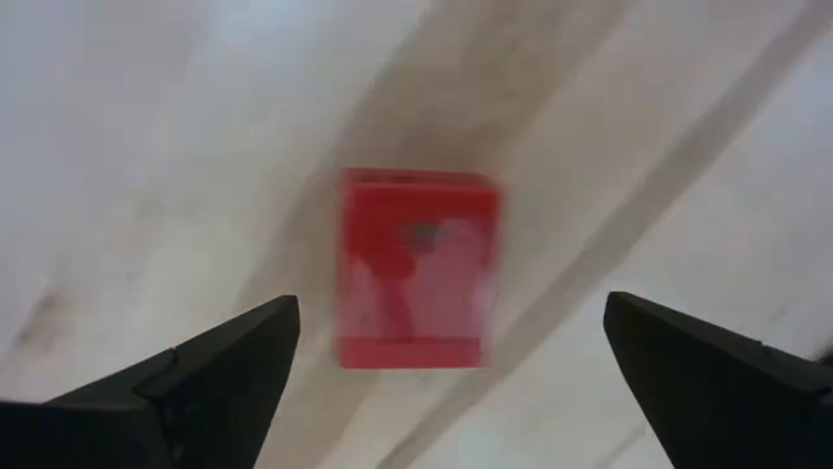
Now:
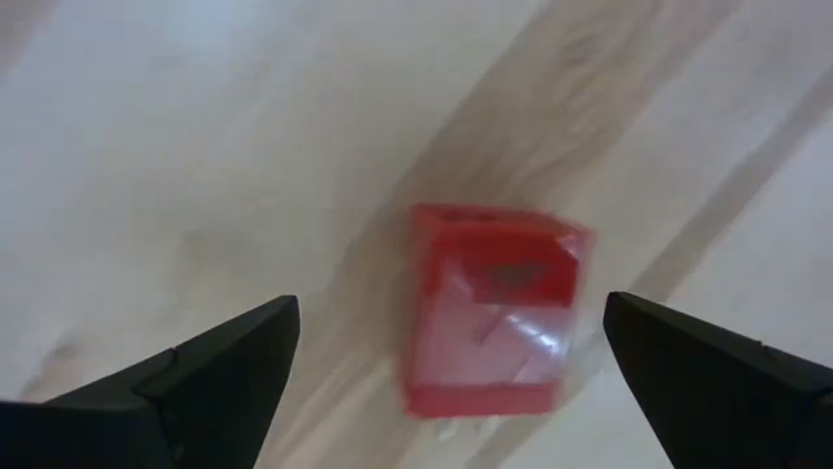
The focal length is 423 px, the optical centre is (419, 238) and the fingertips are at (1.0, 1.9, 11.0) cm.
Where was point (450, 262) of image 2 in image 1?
[367, 220]
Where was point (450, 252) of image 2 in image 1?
[367, 210]
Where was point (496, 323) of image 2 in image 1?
[418, 278]
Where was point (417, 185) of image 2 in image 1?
[346, 151]
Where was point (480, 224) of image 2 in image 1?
[398, 185]
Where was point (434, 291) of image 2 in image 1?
[352, 247]
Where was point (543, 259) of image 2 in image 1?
[460, 216]
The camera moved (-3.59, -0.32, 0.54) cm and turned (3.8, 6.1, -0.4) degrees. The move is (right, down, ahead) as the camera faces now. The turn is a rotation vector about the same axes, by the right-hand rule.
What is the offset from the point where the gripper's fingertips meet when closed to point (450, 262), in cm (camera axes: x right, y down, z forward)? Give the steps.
In image 1: (367, 220)
Lens distortion: small
With the camera's turn undone = (367, 220) rotated by (-3.8, -6.1, 0.4) degrees = (321, 247)
Parallax in x = 321 - 450 = -129 px
Pixels from centre = 321 - 419 = -98 px
Depth = (focal length · move right - pixels from centre · move ahead) / parallax = (423 · (-3.59) - (-98) · 0.54) / (-129) = (-1518.57 - (-52.92)) / (-129) = -1465.65 / (-129) = 11.4 cm
Right of the camera = (x - centre x) · depth / focal length = (450 - 419) · 11.4 / 423 = 0.8 cm
Down from the camera = (y - centre y) · depth / focal length = (262 - 238) · 11.4 / 423 = 0.6 cm
Offset = (right, down, depth) - fingertips = (0.8, 0.6, 11.4) - (1.0, 1.9, 11.0) = (-0.2, -1.3, 0.4) cm
Between the fingers? maybe
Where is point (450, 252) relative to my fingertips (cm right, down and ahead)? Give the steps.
In image 1: (367, 210)
Lens distortion: small
With the camera's turn undone = (367, 210) rotated by (-3.8, -6.1, 0.4) degrees = (321, 237)
Parallax in x = 321 - 450 = -129 px
Pixels from centre = 321 - 419 = -98 px
Depth = (focal length · move right - pixels from centre · move ahead) / parallax = (423 · (-3.59) - (-98) · 0.54) / (-129) = (-1518.57 - (-52.92)) / (-129) = -1465.65 / (-129) = 11.4 cm
Right of the camera = (x - centre x) · depth / focal length = (450 - 419) · 11.4 / 423 = 0.8 cm
Down from the camera = (y - centre y) · depth / focal length = (252 - 238) · 11.4 / 423 = 0.4 cm
Offset = (right, down, depth) - fingertips = (0.8, 0.4, 11.4) - (1.0, 1.9, 11.0) = (-0.2, -1.5, 0.4) cm
Between the fingers? maybe
